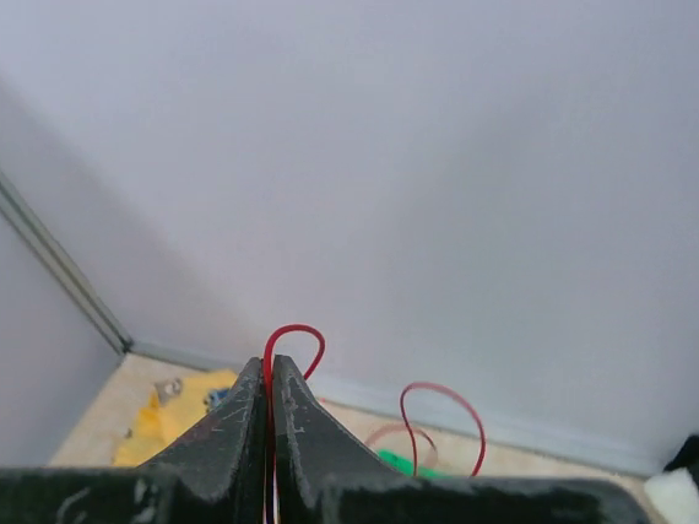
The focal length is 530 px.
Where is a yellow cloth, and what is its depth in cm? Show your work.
Pixel: (187, 396)
Endpoints: (114, 454), (213, 372)
Apparent size = sqrt((213 - 114)**2 + (454 - 372)**2) = 129 px
Real size ~ 18.5 cm
Distance from the camera = focal length * real size / apparent size = 530 * 18.5 / 129 = 76.0 cm
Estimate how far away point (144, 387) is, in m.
0.875
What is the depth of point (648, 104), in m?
0.338
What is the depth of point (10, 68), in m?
0.571
